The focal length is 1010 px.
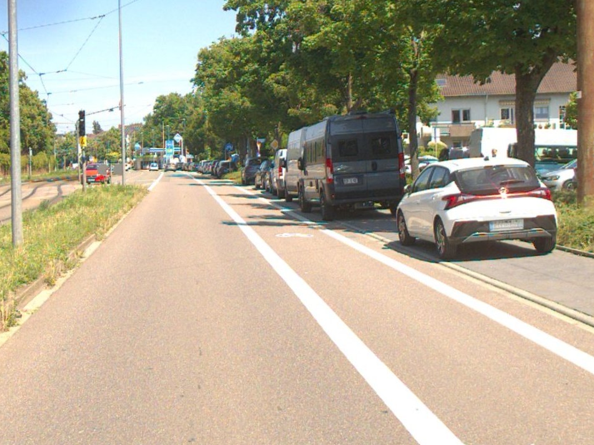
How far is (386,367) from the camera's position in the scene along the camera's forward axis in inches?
309

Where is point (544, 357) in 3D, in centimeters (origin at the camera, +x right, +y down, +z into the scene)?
(198, 103, 843)

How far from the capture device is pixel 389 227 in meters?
23.0

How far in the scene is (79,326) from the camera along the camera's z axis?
941 centimetres

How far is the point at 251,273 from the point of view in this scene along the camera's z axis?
14.2m

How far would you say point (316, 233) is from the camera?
71.9ft

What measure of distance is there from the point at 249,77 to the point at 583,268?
157 feet

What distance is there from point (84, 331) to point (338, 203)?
1669 centimetres

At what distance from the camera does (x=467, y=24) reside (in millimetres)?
20619

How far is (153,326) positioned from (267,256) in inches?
278

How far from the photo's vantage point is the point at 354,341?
9.06m

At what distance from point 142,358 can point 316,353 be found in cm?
144

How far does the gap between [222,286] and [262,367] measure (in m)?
4.87

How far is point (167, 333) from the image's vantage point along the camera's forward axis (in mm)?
9243

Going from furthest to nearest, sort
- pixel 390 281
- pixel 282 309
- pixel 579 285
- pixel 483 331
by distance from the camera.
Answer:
pixel 390 281
pixel 579 285
pixel 282 309
pixel 483 331

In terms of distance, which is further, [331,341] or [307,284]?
[307,284]

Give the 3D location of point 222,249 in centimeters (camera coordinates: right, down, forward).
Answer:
(-132, 46, 1787)

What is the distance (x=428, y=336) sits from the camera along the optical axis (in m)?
9.27

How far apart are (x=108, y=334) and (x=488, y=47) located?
13121mm

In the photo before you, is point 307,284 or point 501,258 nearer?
point 307,284

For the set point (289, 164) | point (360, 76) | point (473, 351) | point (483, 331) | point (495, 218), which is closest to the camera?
point (473, 351)

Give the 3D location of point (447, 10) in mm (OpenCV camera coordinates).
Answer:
(3078, -4147, 20857)
